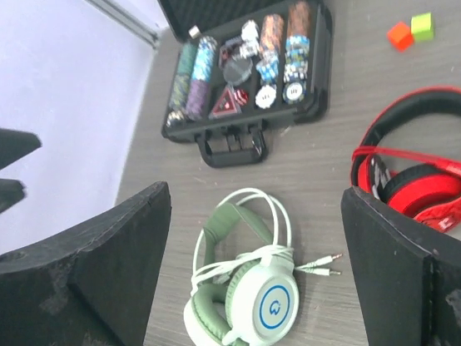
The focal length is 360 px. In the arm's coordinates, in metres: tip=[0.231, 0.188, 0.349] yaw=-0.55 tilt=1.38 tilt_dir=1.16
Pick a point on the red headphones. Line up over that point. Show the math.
Red headphones: pixel (436, 191)
Where the gripper would land: (436, 276)
Gap right in the image ≈ 0.031 m
Gap up in the image ≈ 0.072 m
Image right, in the arm's axes = (cos(yaw), sin(yaw)) = (cos(-0.55), sin(-0.55)) = (0.853, -0.523)
Image up, in the arm's axes = (-sin(yaw), cos(yaw)) = (0.523, 0.853)
Move = gap right × image right + gap up × image up = 0.031 × (0.853, -0.523) + 0.072 × (0.523, 0.853) = (0.064, 0.045) m
New position = tip + move = (0.231, 0.188) + (0.064, 0.045) = (0.295, 0.233) m
Distance to move = √(0.064² + 0.045²) = 0.078 m
Lined up to begin with (within 0.02 m)? 0.078 ≥ 0.02, so no
